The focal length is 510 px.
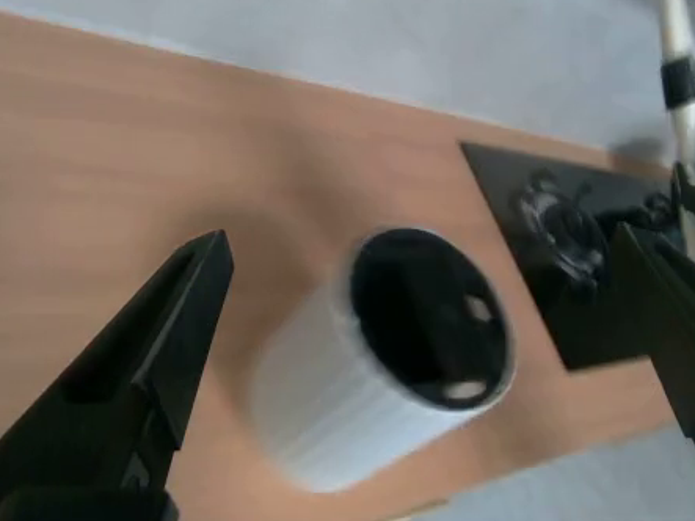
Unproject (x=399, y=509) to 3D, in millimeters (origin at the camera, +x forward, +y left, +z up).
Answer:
(474, -50, -236)

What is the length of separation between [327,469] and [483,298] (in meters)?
0.190

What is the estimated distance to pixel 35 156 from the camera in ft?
1.639

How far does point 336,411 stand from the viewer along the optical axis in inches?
14.25

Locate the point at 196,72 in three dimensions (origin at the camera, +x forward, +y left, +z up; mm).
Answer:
(678, 194, 244)

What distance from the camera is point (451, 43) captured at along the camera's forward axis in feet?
2.621

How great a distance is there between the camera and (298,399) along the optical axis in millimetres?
384

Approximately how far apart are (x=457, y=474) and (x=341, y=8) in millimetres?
621

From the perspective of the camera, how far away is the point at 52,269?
0.448 metres

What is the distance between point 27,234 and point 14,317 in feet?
0.262

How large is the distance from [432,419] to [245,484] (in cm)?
19.0

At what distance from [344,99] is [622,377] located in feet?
1.951

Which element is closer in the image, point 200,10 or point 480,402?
point 480,402

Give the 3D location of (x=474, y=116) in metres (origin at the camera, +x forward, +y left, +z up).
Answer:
(0.933, -0.238, 0.267)

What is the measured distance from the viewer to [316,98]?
0.762 meters

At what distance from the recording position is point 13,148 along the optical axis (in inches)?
19.42

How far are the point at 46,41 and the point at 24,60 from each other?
4.4 cm

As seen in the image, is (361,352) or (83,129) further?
(83,129)

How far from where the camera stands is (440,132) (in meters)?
0.858

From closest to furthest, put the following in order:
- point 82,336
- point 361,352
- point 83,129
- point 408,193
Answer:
point 361,352 → point 82,336 → point 83,129 → point 408,193

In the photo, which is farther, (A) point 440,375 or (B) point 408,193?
(B) point 408,193

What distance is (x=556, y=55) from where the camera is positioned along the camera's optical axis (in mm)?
825

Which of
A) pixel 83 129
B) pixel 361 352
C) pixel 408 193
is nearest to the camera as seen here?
pixel 361 352
